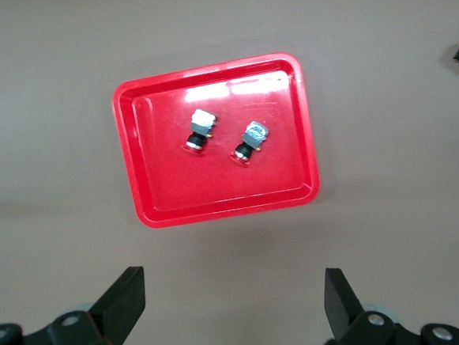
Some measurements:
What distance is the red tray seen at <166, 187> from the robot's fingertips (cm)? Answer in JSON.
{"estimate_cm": 43.2}
